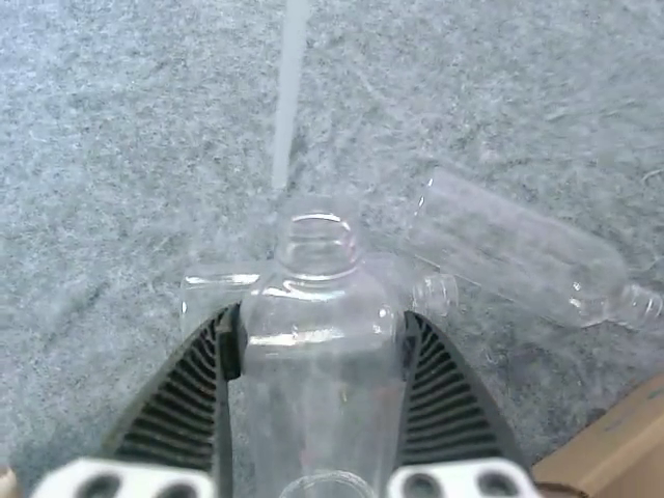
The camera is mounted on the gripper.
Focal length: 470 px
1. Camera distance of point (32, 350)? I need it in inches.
8.1 inches
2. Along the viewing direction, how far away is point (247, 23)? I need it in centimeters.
29.2 centimeters
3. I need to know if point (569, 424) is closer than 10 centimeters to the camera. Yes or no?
no
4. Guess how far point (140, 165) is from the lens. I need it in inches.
9.7 inches
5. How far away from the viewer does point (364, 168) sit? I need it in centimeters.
24.9 centimeters
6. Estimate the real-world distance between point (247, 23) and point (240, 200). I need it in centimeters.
12.8 centimeters
